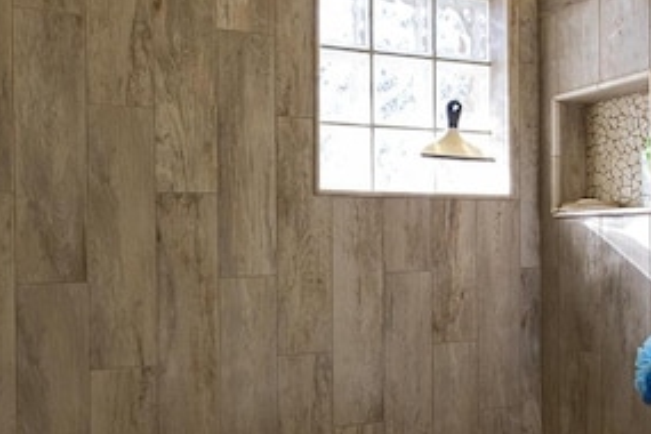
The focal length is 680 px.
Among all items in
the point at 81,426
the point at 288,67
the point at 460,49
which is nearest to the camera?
the point at 81,426

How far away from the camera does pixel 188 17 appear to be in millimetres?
2075

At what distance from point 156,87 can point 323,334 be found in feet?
3.08

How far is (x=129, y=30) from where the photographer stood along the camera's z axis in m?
2.00

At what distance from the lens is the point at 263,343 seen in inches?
83.5

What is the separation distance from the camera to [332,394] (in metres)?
2.22

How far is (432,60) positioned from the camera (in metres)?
2.57

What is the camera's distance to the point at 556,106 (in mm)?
2591

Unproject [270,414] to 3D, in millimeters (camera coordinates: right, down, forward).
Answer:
(-177, 632, 2115)

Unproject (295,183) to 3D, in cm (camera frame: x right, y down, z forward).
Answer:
(-10, -10, 220)

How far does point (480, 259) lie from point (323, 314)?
0.66 m

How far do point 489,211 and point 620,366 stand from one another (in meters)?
0.69

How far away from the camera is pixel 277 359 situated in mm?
2140

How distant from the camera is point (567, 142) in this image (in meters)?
2.60

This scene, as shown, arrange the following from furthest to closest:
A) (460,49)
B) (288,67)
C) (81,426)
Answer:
(460,49) → (288,67) → (81,426)

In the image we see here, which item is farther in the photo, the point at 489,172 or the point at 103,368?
the point at 489,172

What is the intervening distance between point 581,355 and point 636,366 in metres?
0.29

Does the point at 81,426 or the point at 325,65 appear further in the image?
the point at 325,65

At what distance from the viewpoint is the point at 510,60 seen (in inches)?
102

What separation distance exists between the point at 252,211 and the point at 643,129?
1.35m

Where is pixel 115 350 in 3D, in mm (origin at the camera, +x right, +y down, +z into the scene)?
(-615, 393, 1928)

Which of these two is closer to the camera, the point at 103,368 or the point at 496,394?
the point at 103,368

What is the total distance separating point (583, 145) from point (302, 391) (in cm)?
141
